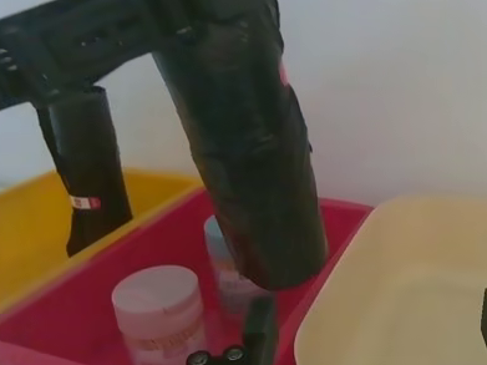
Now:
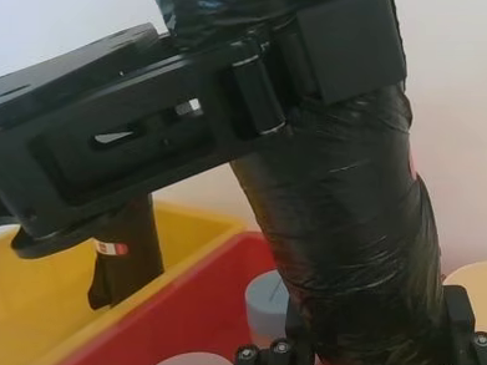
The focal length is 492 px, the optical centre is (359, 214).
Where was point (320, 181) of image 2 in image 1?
[220, 73]
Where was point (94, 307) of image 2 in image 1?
[70, 254]
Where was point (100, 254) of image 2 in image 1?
[75, 209]
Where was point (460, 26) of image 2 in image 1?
out of view
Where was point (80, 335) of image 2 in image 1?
[64, 265]
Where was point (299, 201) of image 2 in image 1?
[209, 87]
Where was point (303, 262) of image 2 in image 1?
[217, 133]
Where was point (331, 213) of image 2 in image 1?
[230, 95]
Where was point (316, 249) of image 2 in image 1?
[224, 122]
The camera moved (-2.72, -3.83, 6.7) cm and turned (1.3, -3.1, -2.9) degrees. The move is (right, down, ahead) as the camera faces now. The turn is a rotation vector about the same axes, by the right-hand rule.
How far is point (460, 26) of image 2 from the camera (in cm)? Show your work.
Same point in image 1: out of view, so can't triangulate
Depth ≈ 31.6 cm
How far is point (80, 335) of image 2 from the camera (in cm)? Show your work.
Same point in image 1: (64, 265)
Lens distortion: small
With the camera's turn undone = (64, 265) rotated by (-1.3, 3.1, 2.9) degrees = (96, 261)
Disparity in y = 261 − 335 = -74 px
Pixels from centre = 261 − 214 = 47 px
Depth = (focal length × move down − pixels from centre × move ahead) ÷ disparity = (492 × (-3.83) − 47 × 6.7) ÷ (-74) = (-1884.36 − 314.9) ÷ (-74) = -2199.26 ÷ (-74) = 29.7 cm
